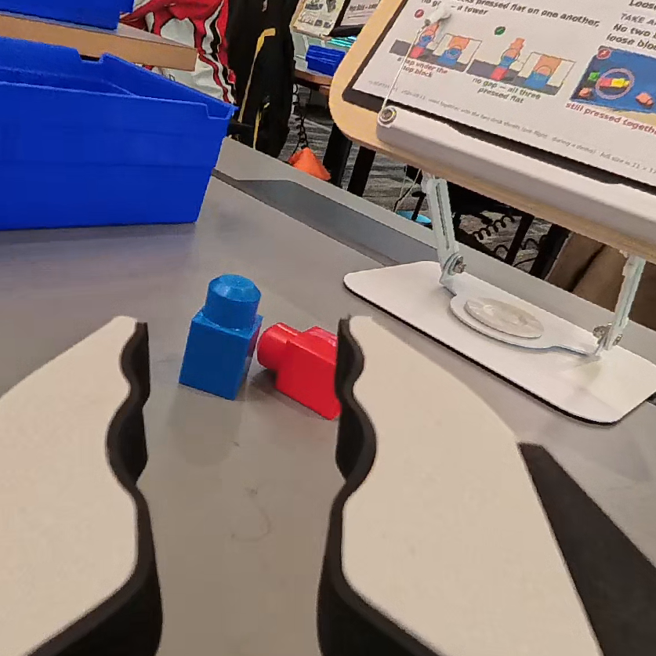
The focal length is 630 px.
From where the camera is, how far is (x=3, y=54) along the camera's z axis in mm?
556

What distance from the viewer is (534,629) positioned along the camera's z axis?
68 millimetres

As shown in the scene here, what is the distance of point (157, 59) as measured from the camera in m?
0.929

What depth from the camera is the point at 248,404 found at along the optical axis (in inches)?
12.81

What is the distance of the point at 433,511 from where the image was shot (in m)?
0.082

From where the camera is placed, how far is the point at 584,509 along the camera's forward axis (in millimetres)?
85

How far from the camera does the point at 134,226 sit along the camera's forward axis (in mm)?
511

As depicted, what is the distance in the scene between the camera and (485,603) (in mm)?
70
